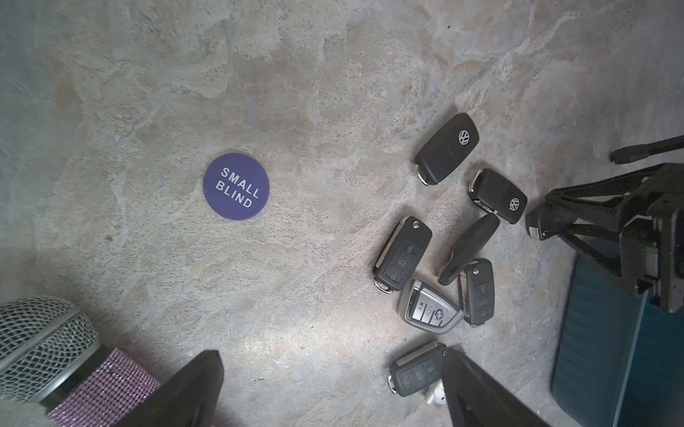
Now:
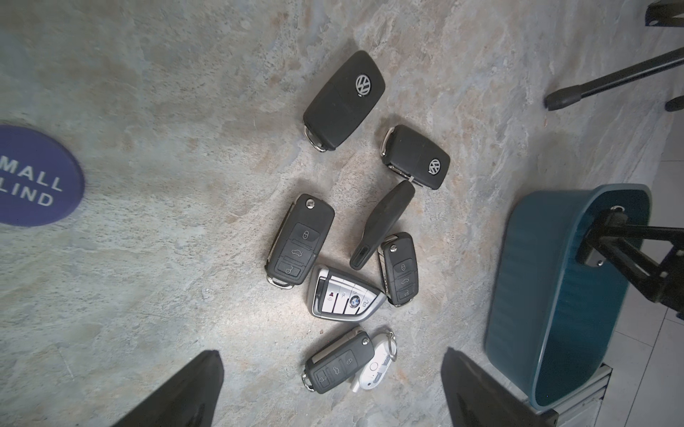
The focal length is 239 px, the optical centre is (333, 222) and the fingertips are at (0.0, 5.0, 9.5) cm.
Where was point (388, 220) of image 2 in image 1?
[477, 244]
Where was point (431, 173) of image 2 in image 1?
[511, 209]
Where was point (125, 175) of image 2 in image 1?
[293, 191]
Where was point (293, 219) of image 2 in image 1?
[401, 235]
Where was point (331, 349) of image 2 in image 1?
[413, 356]
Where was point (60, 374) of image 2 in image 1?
[222, 334]
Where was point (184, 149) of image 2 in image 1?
[331, 176]
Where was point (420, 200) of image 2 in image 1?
[496, 232]
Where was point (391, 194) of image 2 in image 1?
[478, 223]
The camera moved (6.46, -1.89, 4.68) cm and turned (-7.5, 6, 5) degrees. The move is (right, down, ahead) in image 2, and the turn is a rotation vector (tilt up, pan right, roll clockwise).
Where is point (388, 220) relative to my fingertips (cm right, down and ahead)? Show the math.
Match in image 1: (477, 244)
Lens distortion: small
With the camera's turn undone = (477, 244) rotated by (7.5, -6, -5) degrees = (445, 201)
Disparity in x = 445 - 388 = 57 px
Pixels from centre = 445 - 333 = 112 px
Depth = (focal length · move right - pixels from centre · move ahead) / disparity = (239 · 6.46 - 112 · 4.68) / 57 = (1543.94 - 524.16) / 57 = 1019.78 / 57 = 17.9 cm
Right of the camera = (x - centre x) · depth / focal length = (388 - 333) · 17.9 / 239 = 4.1 cm
Down from the camera = (y - centre y) · depth / focal length = (220 - 222) · 17.9 / 239 = -0.1 cm
Offset = (right, down, depth) - fingertips = (4.1, -0.1, 17.9) - (0.0, 5.0, 9.5) = (4.1, -5.1, 8.4) cm
Between the fingers? no
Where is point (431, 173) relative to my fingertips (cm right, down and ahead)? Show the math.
Match in image 1: (511, 209)
Lens distortion: small
With the camera's turn undone = (511, 209) rotated by (7.5, -6, -5) degrees = (475, 165)
Disparity in x = 475 - 431 = 44 px
Pixels from centre = 475 - 333 = 142 px
Depth = (focal length · move right - pixels from centre · move ahead) / disparity = (239 · 6.46 - 142 · 4.68) / 44 = (1543.94 - 664.56) / 44 = 879.38 / 44 = 20.0 cm
Right of the camera ≈ 8.2 cm
Down from the camera ≈ -3.8 cm
Offset = (right, down, depth) - fingertips = (8.2, -3.8, 20.0) - (0.0, 5.0, 9.5) = (8.2, -8.8, 10.5) cm
Between the fingers? no
